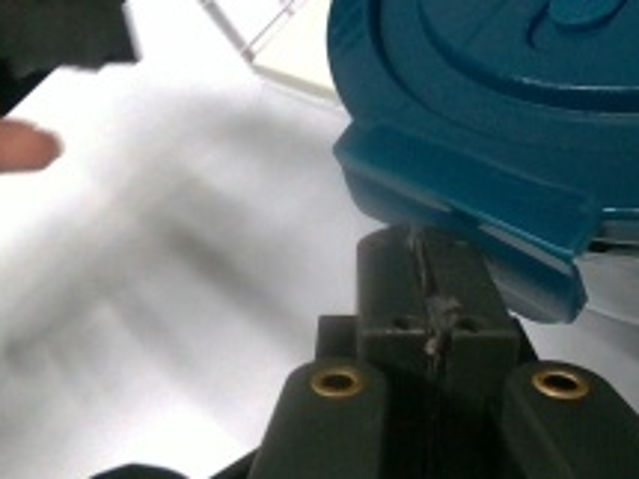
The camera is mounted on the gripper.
distance from the point at (x=188, y=72) to the lid latch at (x=471, y=209): 0.274 metres
estimated 3D distance, the point at (x=536, y=263) to the point at (x=245, y=52): 0.225 metres
foreground pick, the lid latch at (x=471, y=209) vs the point at (x=150, y=69): the lid latch at (x=471, y=209)
